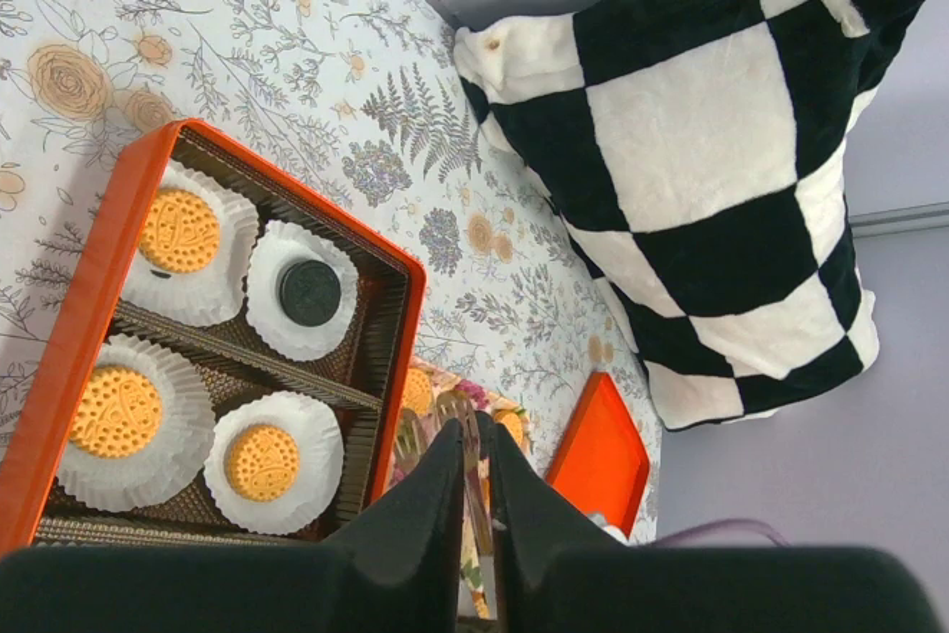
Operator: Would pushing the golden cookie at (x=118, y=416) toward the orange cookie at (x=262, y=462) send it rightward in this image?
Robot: Yes.
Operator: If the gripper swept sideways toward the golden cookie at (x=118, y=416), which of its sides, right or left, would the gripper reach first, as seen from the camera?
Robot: Right.
